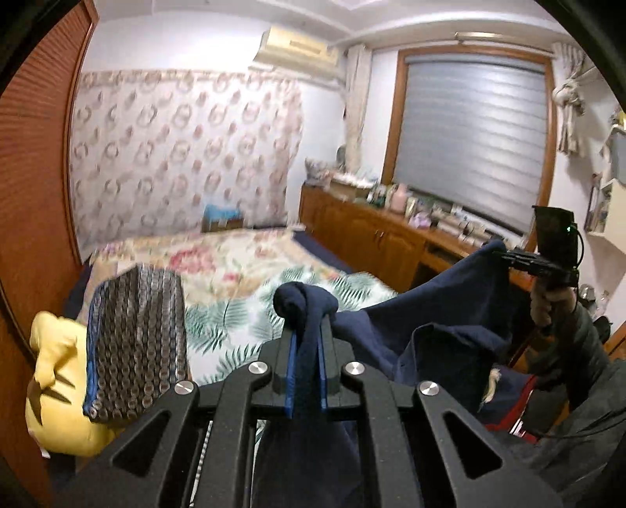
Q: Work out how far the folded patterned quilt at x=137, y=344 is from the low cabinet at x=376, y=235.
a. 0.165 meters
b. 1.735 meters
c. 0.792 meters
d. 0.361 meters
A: b
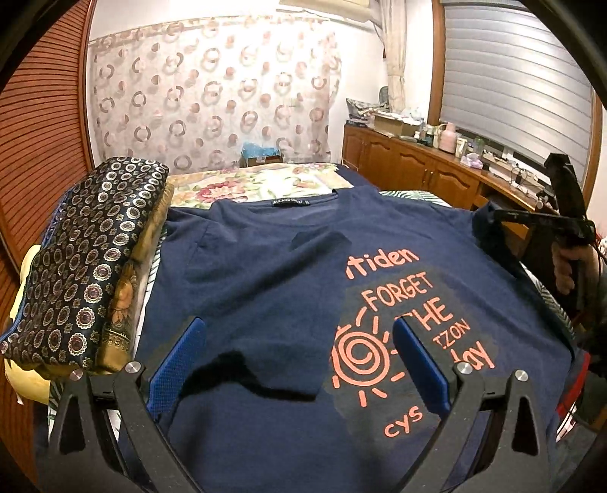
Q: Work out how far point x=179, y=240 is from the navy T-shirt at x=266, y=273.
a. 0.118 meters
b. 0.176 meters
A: a
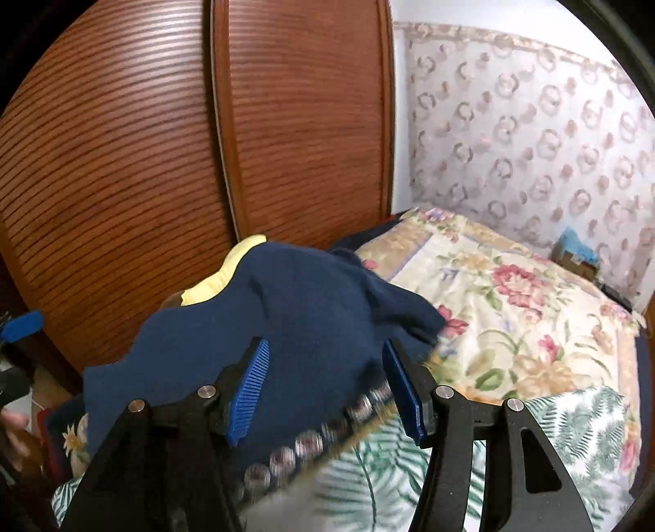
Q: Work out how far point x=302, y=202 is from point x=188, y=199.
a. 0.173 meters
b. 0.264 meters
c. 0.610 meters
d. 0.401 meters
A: d
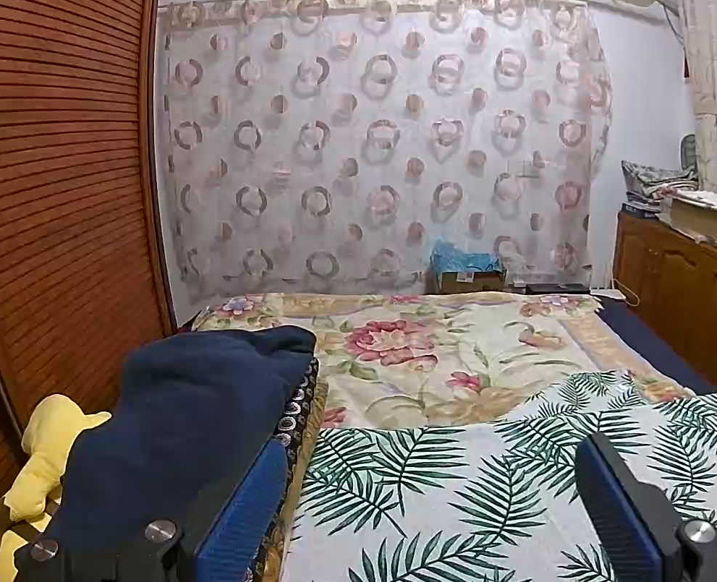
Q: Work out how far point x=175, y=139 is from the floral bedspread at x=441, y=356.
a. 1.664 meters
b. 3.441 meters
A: a
